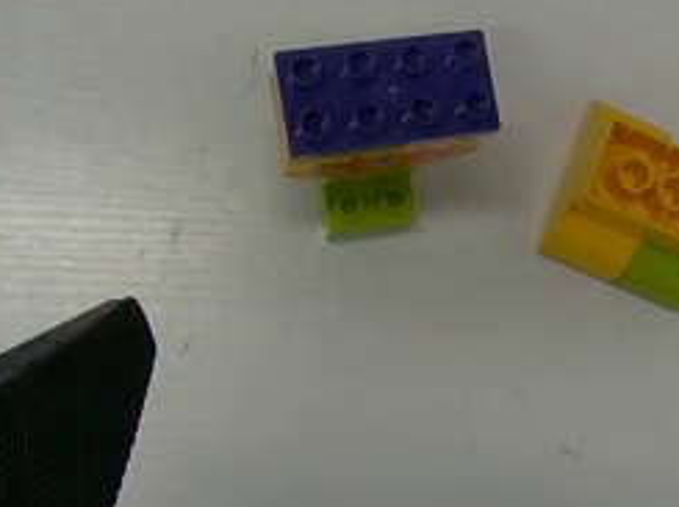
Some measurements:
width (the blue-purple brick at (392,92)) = 3.1 cm
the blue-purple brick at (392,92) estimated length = 6.3 cm
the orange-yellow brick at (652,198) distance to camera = 38.5 cm
